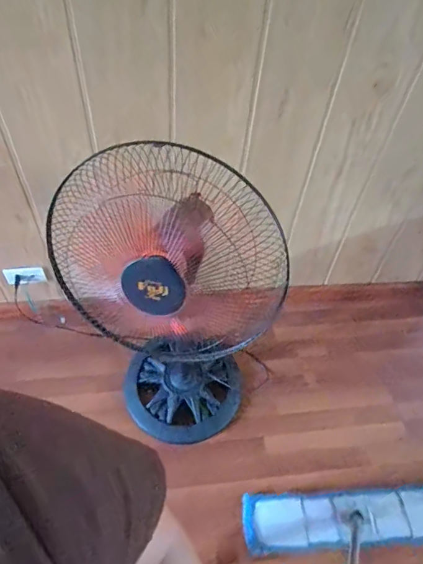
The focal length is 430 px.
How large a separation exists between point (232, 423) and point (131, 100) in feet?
3.239

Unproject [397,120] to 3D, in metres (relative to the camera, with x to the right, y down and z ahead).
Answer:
(0.466, -0.405, 1.067)

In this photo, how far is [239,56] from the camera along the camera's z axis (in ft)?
3.032

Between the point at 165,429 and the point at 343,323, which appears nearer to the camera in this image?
the point at 165,429

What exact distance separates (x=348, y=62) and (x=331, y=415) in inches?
41.19

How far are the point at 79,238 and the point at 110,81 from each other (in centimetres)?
42.4

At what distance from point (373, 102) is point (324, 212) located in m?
0.354

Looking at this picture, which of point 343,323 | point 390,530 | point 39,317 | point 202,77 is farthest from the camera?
point 343,323

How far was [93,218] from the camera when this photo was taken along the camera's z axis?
758 mm

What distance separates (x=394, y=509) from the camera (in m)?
1.220

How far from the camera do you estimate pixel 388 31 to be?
0.883 meters

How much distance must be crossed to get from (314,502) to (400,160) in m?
1.002

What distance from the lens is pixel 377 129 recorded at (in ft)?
3.552

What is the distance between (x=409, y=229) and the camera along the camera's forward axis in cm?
141.5

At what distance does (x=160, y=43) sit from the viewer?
90.8 centimetres

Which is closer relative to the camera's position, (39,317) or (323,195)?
(323,195)

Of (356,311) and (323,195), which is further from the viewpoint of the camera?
(356,311)

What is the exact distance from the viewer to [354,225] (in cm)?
136.8

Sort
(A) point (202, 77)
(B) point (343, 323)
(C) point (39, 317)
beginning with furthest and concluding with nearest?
(B) point (343, 323), (C) point (39, 317), (A) point (202, 77)

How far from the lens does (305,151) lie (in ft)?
3.664

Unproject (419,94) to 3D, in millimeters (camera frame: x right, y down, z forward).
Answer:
(496, -447, 1015)

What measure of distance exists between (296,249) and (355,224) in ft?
0.660

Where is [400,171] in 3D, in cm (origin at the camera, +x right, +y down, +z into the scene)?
(54.2, -31.5, 121.7)
